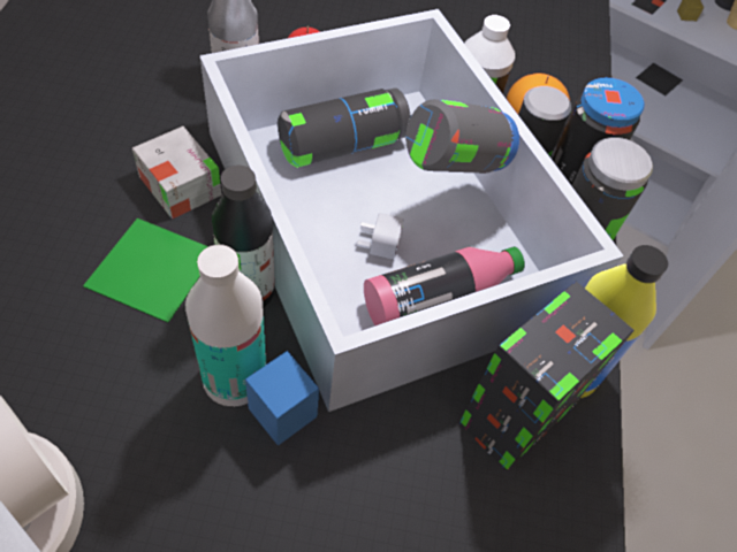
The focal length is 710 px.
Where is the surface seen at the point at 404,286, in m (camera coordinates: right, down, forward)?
(0.036, 0.011, 0.711)

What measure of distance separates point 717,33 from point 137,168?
4.324ft

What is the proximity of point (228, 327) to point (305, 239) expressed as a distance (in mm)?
253

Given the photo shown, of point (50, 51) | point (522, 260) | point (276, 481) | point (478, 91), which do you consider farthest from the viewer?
point (50, 51)

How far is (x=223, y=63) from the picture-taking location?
0.79 meters

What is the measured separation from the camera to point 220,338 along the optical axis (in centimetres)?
57.5

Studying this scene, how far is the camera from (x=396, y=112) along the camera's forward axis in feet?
2.79

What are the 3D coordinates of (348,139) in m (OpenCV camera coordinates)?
(-0.024, -0.161, 0.837)

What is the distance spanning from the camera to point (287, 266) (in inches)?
26.53

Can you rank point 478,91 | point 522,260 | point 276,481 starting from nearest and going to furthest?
point 276,481 → point 522,260 → point 478,91

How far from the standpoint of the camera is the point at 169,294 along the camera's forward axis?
74.8cm

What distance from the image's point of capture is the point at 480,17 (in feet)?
3.52

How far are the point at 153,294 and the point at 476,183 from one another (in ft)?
1.33

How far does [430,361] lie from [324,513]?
174 mm

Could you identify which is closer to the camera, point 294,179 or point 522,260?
point 522,260

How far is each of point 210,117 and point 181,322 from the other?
0.27 metres

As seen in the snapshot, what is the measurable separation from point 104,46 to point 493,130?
0.56 m

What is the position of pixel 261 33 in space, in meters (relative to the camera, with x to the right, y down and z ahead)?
(-0.151, -0.345, 1.005)

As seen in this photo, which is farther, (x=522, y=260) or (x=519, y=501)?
(x=522, y=260)

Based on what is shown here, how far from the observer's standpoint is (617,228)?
780 millimetres

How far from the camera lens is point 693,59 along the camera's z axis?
1850mm

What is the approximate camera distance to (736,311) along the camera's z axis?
183.0 centimetres
